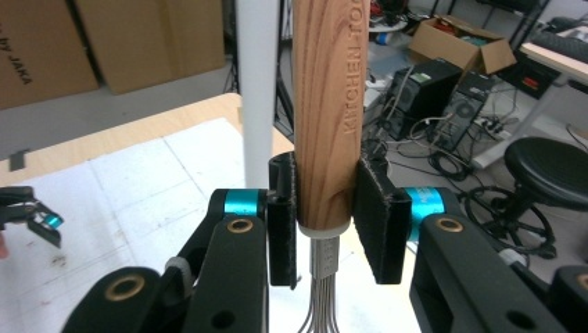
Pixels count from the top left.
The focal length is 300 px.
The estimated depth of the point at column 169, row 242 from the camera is 0.43m.
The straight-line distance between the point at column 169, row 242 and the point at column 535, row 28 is 2.99m.
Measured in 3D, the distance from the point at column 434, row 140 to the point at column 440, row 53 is 0.99m.
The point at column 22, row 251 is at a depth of 0.40m.
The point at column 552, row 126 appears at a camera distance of 1.99m.
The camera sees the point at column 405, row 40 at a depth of 2.84m.
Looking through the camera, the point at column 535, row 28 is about 2.29m away.
